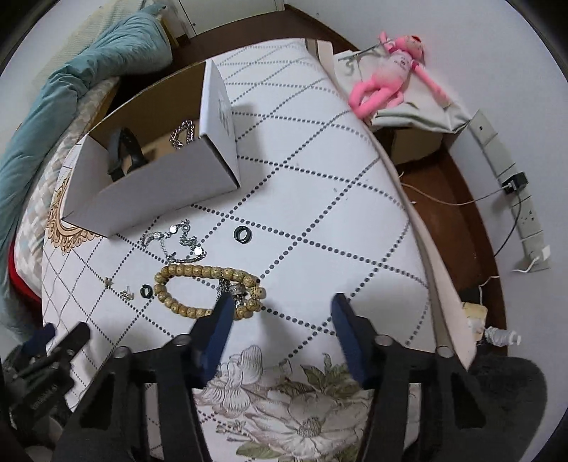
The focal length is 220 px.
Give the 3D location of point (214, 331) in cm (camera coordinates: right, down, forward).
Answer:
(-2.8, 3.8, 8.4)

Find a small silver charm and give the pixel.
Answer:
(232, 290)

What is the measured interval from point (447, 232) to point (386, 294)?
0.592 meters

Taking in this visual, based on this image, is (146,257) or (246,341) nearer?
(246,341)

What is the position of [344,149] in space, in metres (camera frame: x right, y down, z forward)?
(0.054, -0.080, 0.173)

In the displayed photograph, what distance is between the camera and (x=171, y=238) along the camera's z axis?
0.178 m

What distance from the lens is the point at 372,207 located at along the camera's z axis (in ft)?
0.515

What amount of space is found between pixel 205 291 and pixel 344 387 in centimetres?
12.9

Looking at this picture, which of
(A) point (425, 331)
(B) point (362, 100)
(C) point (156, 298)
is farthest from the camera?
(B) point (362, 100)

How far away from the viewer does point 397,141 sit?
18.41 inches

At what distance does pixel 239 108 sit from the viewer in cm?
20.7

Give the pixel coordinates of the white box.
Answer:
[159,185]

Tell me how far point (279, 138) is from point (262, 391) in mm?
214

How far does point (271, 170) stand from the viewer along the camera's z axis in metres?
0.179

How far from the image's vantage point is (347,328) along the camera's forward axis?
0.295 ft

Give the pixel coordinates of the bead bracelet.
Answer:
(209, 290)

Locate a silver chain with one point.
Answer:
(178,236)

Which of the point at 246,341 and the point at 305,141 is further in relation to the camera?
the point at 305,141

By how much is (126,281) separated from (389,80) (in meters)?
0.750

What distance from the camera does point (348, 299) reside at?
0.476ft

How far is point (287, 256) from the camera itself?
0.159 m
